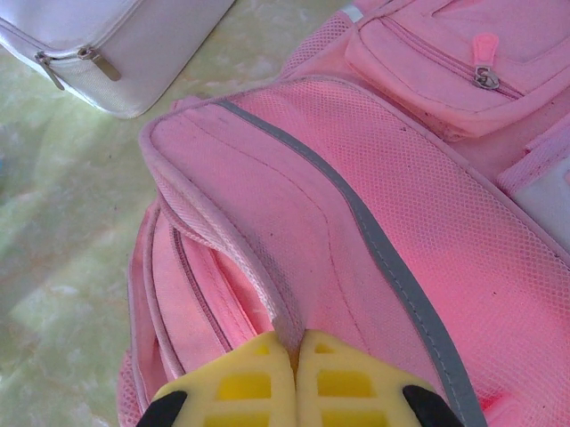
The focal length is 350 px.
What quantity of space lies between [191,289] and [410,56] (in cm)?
19.3

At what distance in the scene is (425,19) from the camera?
22.7 centimetres

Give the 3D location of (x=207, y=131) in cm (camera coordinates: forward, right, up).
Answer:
(14.2, -3.2, 3.4)

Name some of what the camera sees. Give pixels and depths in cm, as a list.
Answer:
- student bag (374,196): 18.9 cm

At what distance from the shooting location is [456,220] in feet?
0.574

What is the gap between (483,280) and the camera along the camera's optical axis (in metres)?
0.167

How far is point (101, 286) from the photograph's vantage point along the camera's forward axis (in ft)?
1.051

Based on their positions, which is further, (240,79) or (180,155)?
(240,79)

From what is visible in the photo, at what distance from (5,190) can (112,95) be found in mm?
173

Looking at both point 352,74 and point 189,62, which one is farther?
point 189,62

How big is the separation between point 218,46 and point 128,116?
12.3 centimetres

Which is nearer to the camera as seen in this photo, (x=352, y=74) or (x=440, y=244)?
(x=440, y=244)

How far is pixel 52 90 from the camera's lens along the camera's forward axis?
0.407 m

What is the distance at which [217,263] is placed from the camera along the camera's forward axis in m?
0.195

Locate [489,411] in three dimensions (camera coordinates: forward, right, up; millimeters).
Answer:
(155, 91, -89)

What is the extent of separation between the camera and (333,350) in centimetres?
7.9

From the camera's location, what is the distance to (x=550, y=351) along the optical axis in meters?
0.152

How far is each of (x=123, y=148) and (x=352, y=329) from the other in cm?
33.1
